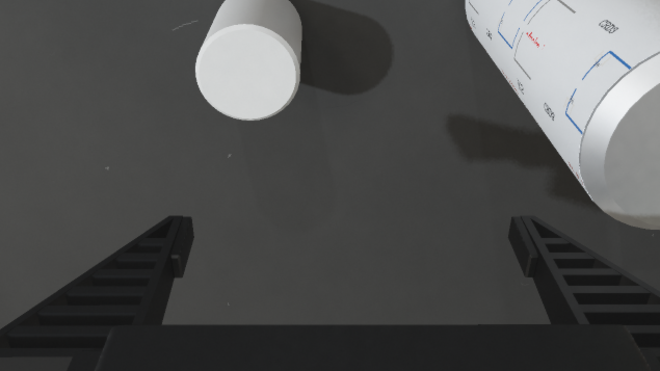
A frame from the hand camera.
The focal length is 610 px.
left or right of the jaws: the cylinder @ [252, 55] left
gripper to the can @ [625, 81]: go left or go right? right
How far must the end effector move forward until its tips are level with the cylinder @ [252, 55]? roughly 7.2 cm
